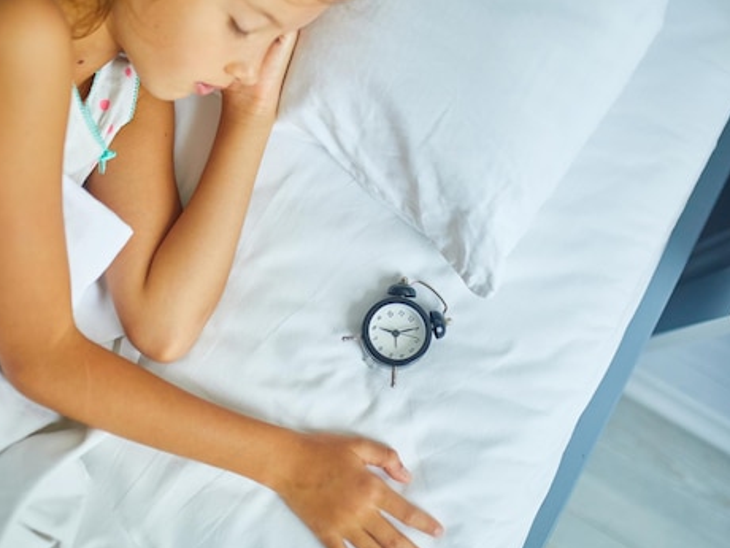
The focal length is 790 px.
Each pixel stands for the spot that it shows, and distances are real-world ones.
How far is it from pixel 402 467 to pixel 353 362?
0.44ft

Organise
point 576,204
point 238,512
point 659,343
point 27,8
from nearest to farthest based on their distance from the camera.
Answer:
point 27,8 < point 238,512 < point 576,204 < point 659,343

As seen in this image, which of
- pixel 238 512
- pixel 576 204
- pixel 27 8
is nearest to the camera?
pixel 27 8

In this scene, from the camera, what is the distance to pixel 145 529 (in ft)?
2.82

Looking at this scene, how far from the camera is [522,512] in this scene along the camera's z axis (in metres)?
0.94

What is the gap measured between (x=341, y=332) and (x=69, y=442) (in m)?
0.34

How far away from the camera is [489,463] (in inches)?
36.4

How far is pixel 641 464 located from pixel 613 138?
0.77 metres

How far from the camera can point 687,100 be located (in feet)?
3.50

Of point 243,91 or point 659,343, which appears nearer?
point 243,91

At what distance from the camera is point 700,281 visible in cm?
141

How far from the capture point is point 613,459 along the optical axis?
1555 millimetres

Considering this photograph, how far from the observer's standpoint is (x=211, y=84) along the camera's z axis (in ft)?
2.75

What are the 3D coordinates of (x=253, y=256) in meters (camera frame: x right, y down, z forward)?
(-0.14, -0.02, 1.01)

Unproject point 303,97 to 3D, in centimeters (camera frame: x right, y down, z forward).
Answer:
(-7, -22, 97)

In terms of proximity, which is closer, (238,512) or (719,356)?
(238,512)

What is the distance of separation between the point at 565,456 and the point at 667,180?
1.29ft

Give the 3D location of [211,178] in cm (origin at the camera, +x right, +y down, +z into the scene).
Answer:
(-19, -12, 99)

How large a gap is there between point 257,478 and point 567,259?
0.46m

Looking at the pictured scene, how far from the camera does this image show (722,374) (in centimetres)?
144

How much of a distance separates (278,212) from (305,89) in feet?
0.52

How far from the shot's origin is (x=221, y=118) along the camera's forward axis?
3.33 ft

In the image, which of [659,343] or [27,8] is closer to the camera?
[27,8]
